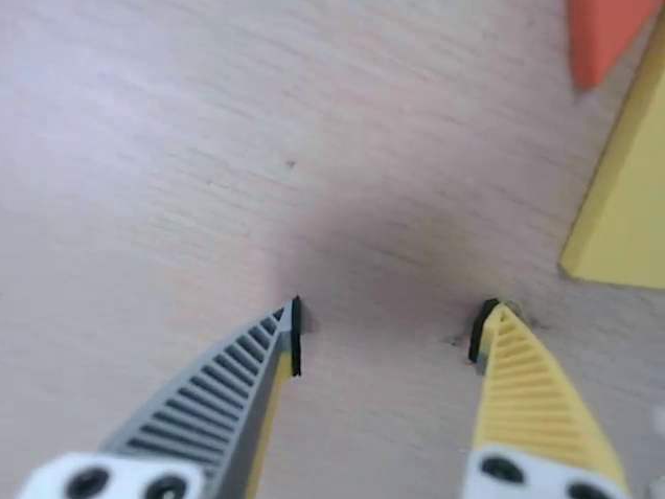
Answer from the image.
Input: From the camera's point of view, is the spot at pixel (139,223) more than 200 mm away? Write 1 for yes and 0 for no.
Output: 0
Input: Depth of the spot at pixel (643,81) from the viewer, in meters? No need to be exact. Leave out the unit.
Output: 0.09
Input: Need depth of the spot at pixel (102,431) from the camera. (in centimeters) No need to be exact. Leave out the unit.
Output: 13
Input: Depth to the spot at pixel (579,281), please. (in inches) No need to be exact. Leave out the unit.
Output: 4
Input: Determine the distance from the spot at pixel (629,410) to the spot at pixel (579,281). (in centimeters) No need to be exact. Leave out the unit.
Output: 5
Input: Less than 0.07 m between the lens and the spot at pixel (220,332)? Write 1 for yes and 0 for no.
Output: 0
